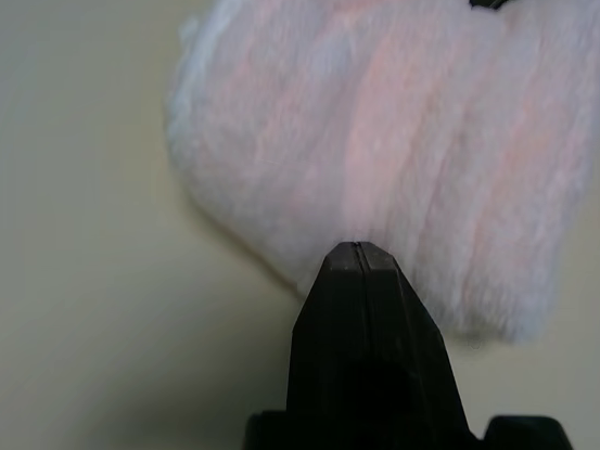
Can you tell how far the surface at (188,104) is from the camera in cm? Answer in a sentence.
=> The z-distance from the camera to the surface at (188,104) is 11.7 cm.
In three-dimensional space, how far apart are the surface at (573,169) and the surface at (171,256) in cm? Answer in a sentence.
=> The direct distance between the surface at (573,169) and the surface at (171,256) works out to 13.0 cm.
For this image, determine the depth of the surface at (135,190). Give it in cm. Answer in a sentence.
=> Seen from the camera, the surface at (135,190) lies at a depth of 17.3 cm.
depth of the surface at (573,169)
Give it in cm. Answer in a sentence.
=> In this image, the depth of the surface at (573,169) is roughly 10.9 cm.
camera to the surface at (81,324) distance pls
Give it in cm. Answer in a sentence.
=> The estimated depth of the surface at (81,324) from the camera is 15.0 cm.
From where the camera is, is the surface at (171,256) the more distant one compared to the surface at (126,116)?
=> no
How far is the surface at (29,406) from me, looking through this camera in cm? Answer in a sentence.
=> From the viewpoint of this photo, the surface at (29,406) is 14.0 cm away.
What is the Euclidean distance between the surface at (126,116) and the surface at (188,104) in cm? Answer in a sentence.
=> distance from the surface at (126,116) to the surface at (188,104) is roughly 9.2 cm
